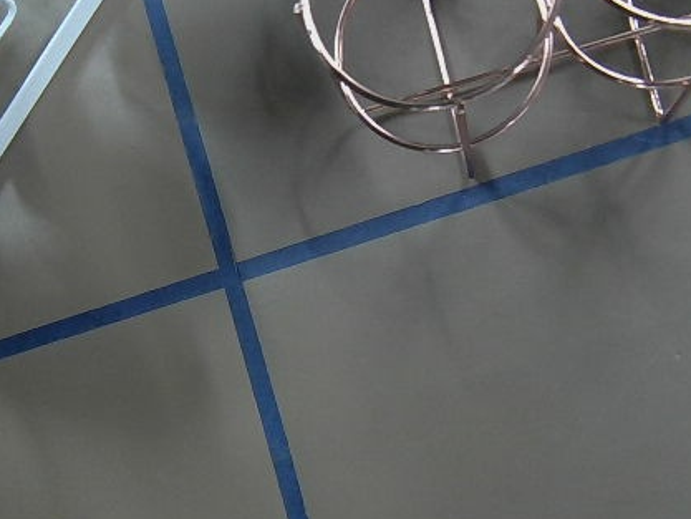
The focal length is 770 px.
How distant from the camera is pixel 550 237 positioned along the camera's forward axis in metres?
0.356

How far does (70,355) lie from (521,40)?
272 mm

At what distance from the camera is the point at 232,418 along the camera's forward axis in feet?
1.237

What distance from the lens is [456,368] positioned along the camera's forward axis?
0.358 metres

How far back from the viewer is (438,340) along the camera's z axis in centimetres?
36.1

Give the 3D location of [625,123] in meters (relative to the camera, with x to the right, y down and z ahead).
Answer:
(0.128, -0.062, 0.354)

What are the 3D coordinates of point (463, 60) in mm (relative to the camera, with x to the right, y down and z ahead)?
(56, -94, 371)

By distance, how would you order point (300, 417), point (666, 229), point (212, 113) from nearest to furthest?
1. point (666, 229)
2. point (300, 417)
3. point (212, 113)

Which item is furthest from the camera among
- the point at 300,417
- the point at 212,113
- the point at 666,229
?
the point at 212,113

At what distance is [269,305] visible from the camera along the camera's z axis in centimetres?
37.9

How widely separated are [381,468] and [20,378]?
0.634ft

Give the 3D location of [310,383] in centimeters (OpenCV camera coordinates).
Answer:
(-1.7, 6.0, 37.1)

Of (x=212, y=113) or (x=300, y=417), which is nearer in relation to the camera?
(x=300, y=417)

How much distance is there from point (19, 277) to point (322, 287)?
0.530 ft

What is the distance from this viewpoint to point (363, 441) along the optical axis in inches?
14.30

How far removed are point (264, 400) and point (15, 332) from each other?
138 millimetres

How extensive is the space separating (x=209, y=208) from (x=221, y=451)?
0.121 metres

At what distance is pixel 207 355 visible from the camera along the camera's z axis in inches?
15.07

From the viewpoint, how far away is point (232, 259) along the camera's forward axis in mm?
385

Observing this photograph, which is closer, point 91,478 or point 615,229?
point 615,229

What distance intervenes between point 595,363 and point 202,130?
0.729 ft

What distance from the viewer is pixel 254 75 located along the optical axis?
0.392 meters

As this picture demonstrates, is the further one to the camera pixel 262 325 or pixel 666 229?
pixel 262 325
